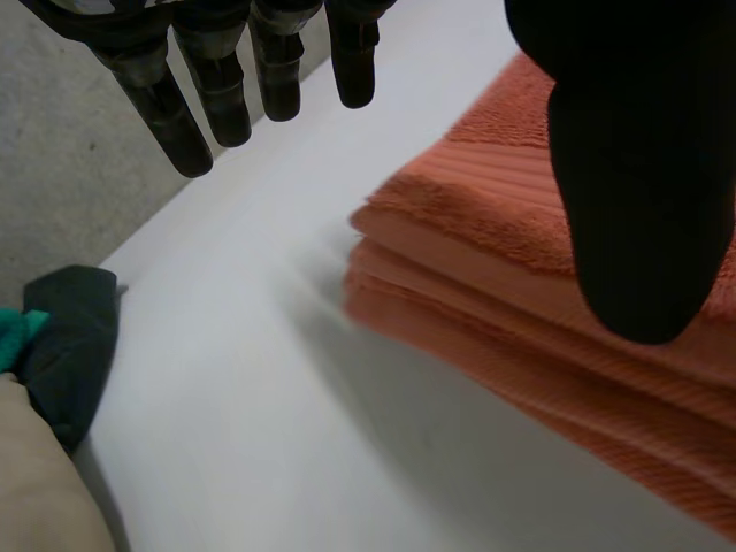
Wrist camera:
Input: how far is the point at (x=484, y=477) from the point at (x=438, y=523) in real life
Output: 19 mm
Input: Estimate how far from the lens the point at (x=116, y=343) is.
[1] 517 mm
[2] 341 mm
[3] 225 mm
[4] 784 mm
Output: [2] 341 mm
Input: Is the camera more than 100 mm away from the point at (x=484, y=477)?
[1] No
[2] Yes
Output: [2] Yes
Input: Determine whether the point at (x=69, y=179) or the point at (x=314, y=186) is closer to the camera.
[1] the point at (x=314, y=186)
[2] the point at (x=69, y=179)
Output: [1] the point at (x=314, y=186)
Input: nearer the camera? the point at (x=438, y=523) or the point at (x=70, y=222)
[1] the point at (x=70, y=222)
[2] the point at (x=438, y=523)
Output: [2] the point at (x=438, y=523)
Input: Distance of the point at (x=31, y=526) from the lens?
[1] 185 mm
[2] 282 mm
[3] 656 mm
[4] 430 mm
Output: [1] 185 mm
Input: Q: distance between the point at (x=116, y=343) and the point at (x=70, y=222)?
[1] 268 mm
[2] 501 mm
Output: [1] 268 mm
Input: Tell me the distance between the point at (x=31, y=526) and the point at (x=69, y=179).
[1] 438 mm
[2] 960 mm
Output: [1] 438 mm
